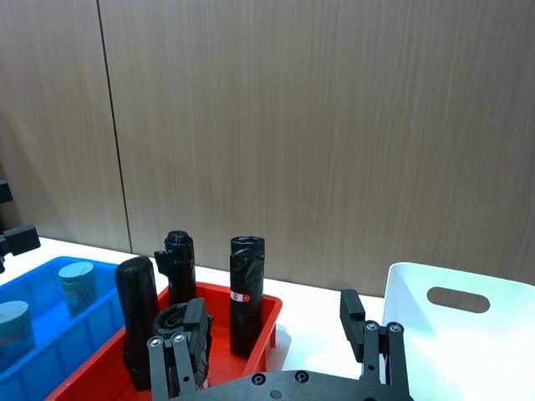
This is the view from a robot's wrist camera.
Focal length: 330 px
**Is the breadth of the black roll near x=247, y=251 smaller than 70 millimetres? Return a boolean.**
True

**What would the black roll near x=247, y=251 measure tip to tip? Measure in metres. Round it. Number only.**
0.16

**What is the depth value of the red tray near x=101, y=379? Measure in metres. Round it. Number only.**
0.36

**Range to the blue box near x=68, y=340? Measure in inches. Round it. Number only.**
16

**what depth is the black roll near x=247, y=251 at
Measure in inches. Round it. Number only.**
16

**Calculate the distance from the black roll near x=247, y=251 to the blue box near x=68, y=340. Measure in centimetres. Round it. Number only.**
25

